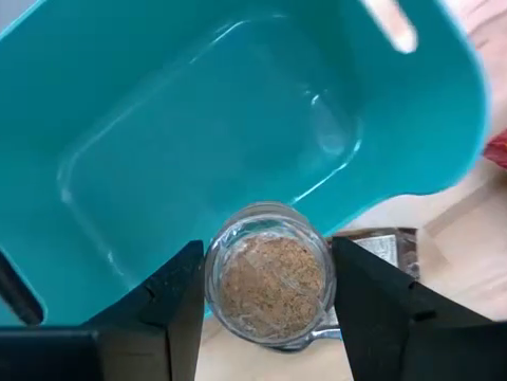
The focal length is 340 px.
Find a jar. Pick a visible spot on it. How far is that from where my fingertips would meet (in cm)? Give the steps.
Where the fingertips would meet: pixel (264, 253), depth ~ 11.0 cm
Jar: pixel (268, 262), depth ~ 9.2 cm
Forward = object depth - fingertip depth = 9.2 - 11.0 = -1.8 cm
Right of the fingertips ~ -0.1 cm
Down from the fingertips ~ -0.1 cm
Distance = sqrt(forward**2 + right**2 + down**2) = sqrt((-1.8)**2 + (-0.1)**2 + (-0.1)**2) = 1.8 cm
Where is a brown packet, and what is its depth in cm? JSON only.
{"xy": [389, 242], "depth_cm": 26.5}
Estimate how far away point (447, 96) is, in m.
0.17
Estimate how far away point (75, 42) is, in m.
0.20
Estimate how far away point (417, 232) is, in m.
0.27
